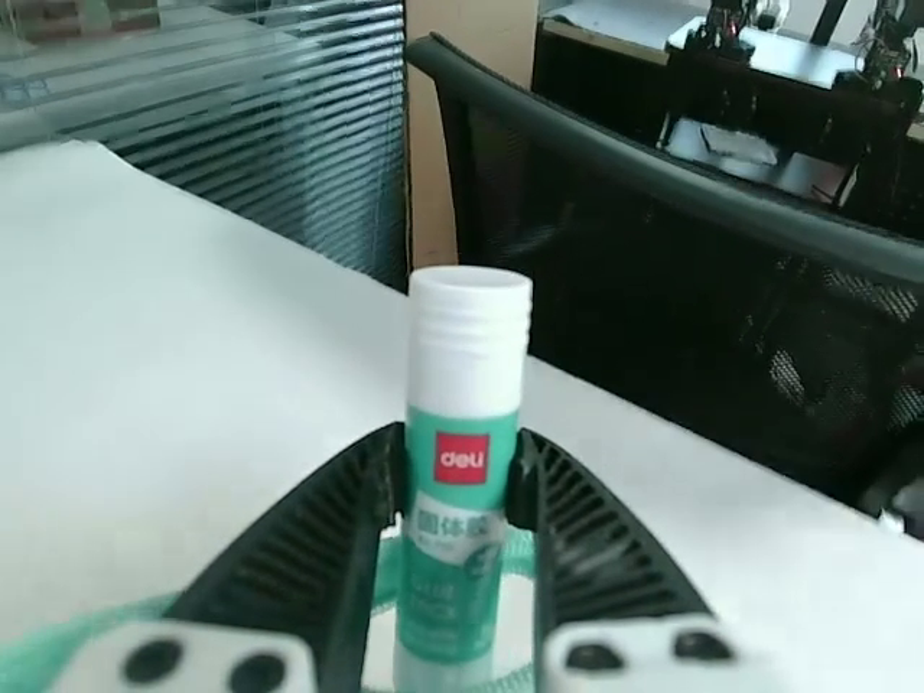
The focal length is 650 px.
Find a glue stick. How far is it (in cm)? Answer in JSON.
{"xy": [469, 311], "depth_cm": 11.7}
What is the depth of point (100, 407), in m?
0.448
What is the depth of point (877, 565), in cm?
43.1
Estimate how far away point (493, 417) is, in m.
0.124
